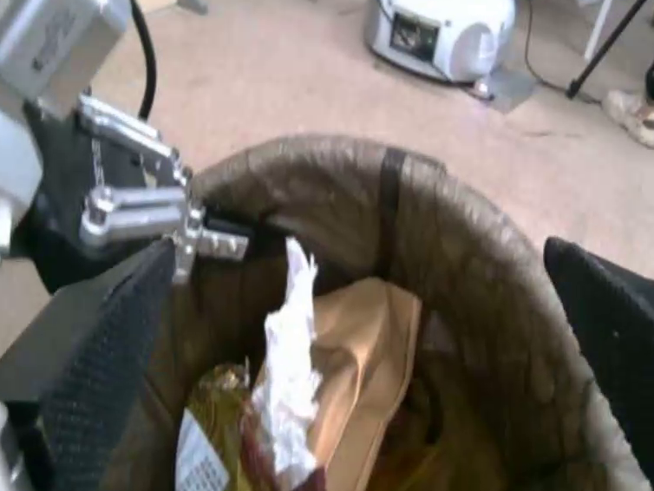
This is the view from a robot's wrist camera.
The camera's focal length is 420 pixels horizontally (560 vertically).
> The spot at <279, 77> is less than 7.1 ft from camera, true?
yes
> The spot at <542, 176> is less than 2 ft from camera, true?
no
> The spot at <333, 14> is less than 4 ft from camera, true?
no
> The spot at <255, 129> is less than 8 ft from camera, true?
yes
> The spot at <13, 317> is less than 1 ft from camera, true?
no
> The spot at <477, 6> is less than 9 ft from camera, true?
yes
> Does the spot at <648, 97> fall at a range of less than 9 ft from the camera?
yes
